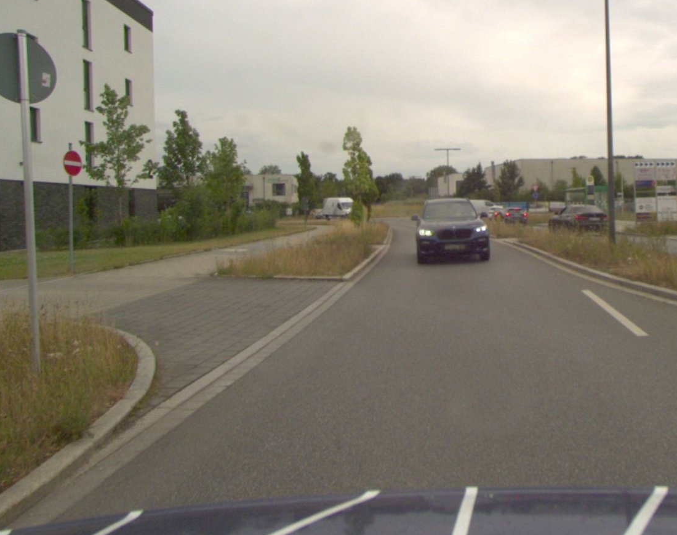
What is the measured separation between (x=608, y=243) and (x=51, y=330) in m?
10.8

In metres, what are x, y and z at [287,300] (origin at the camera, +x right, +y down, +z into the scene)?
(-0.72, 0.55, 10.23)

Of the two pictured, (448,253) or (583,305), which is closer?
(583,305)

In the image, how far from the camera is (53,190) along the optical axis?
1156 inches

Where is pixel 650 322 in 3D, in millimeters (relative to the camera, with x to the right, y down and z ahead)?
(3965, 746, 6496)

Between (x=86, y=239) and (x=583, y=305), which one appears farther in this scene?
(x=86, y=239)

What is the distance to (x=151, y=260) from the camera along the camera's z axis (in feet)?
57.9

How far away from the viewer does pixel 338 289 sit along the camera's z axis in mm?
11287

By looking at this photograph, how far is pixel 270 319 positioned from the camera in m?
8.70

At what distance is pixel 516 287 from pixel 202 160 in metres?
24.4

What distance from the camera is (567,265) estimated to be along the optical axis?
1173 cm

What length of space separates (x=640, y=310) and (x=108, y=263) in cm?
1460

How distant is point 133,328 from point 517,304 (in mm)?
5472

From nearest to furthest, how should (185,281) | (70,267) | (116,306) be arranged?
(116,306) < (185,281) < (70,267)

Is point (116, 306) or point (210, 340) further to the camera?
point (116, 306)

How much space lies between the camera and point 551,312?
760 centimetres

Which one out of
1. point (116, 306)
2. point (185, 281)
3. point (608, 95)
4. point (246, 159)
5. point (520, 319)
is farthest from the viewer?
point (246, 159)

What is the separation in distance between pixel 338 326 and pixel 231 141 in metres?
39.5

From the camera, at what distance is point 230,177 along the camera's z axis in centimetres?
3836

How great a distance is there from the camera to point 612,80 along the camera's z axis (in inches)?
452

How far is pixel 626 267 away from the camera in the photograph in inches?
417

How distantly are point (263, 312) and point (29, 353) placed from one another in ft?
10.7

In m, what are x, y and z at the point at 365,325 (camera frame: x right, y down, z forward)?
(0.46, 0.78, 7.94)
